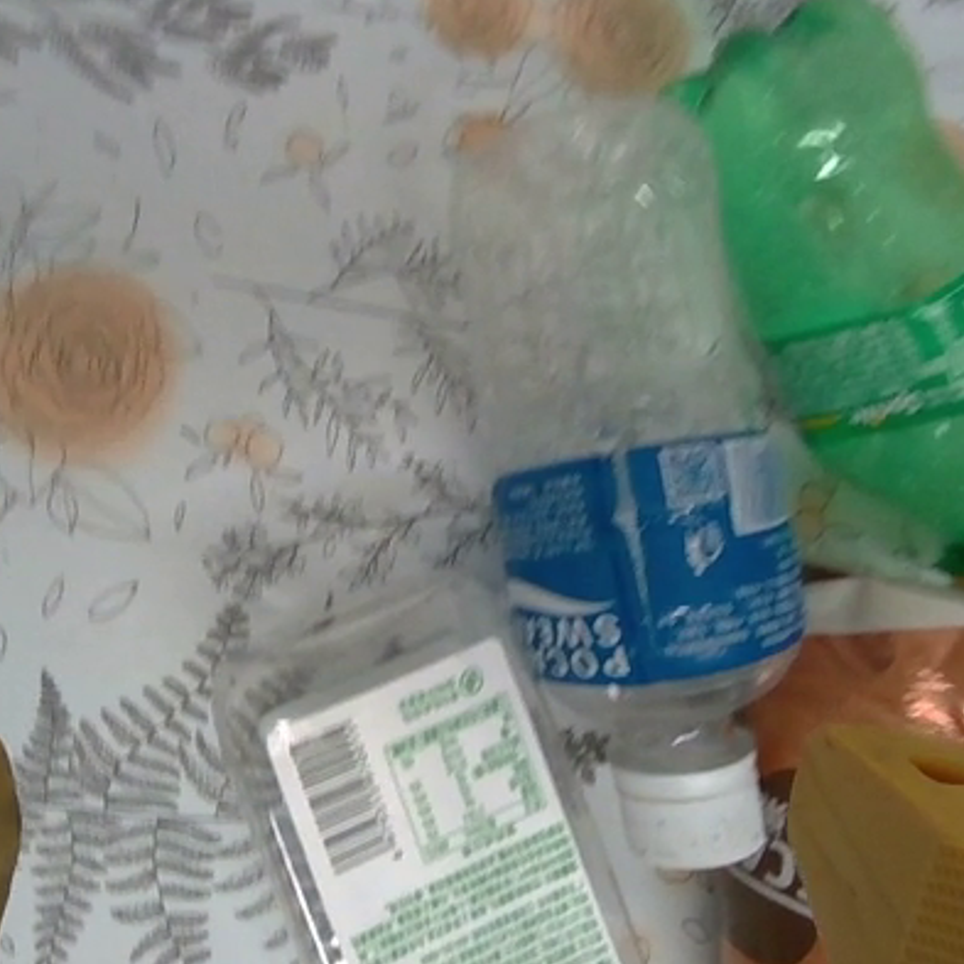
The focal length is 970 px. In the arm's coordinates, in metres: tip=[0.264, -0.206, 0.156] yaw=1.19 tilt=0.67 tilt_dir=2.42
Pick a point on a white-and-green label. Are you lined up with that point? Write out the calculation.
White-and-green label: pixel (445, 837)
Spot straight below the gripper: (255, 675)
Offset right in the picture ≈ 0.035 m
Offset up in the picture ≈ -0.030 m
Picture right, in the arm's axes = (cos(yaw), sin(yaw)) = (cos(1.19), sin(1.19)) = (0.372, 0.928)
Picture up, in the arm's axes = (-sin(yaw), cos(yaw)) = (-0.928, 0.372)
Move = offset right × picture right + offset up × picture up = 0.035 × (0.372, 0.928) + (-0.030) × (-0.928, 0.372) = (0.041, 0.021) m
Goal = tip + move = (0.264, -0.206) + (0.041, 0.021) = (0.305, -0.185) m
Distance to move = √(0.041² + 0.021²) = 0.046 m
Lined up (within 0.02 m)? 0.046 ≥ 0.02, so no
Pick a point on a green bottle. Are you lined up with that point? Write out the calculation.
Green bottle: pixel (886, 295)
Spot straight below the gripper: (255, 675)
Offset right in the picture ≈ 0.135 m
Offset up in the picture ≈ 0.083 m
Picture right, in the arm's axes = (cos(yaw), sin(yaw)) = (cos(1.19), sin(1.19)) = (0.372, 0.928)
Picture up, in the arm's axes = (-sin(yaw), cos(yaw)) = (-0.928, 0.372)
Move = offset right × picture right + offset up × picture up = 0.135 × (0.372, 0.928) + 0.083 × (-0.928, 0.372) = (-0.027, 0.156) m
Goal = tip + move = (0.264, -0.206) + (-0.027, 0.156) = (0.237, -0.050) m
Distance to move = √((-0.027)² + 0.156²) = 0.158 m
Lined up (within 0.02 m)? 0.158 ≥ 0.02, so no
